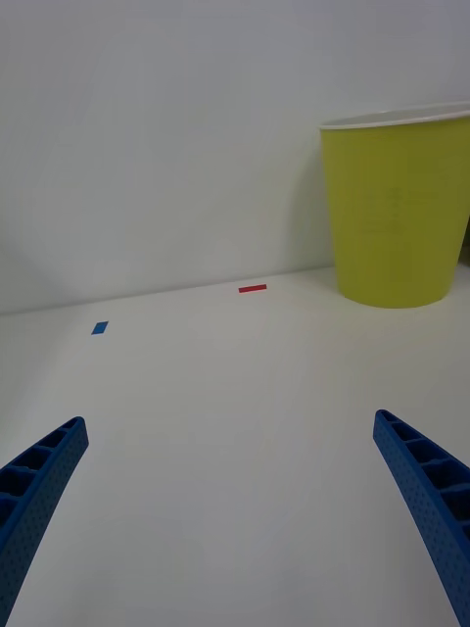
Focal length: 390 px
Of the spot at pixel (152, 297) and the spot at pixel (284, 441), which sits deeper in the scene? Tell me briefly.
The spot at pixel (152, 297) is farther.

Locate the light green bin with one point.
(397, 216)

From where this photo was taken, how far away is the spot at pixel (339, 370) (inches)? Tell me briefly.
Roughly 16.5 in.

